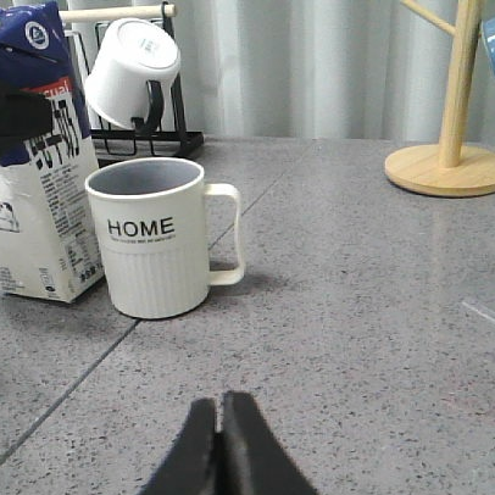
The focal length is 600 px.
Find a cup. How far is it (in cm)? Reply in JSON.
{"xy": [146, 200], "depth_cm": 38.4}
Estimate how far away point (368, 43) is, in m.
0.743
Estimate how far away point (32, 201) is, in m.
0.410
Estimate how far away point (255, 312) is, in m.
0.434
